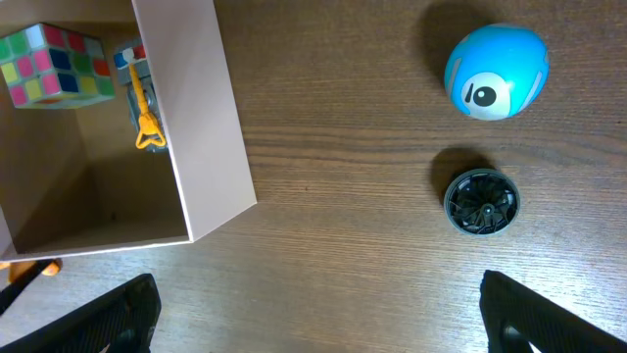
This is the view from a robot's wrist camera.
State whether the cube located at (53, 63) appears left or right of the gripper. Left.
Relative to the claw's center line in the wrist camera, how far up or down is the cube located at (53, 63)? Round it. Looks like 5 centimeters up.
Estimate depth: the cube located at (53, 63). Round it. Looks like 26 centimeters.
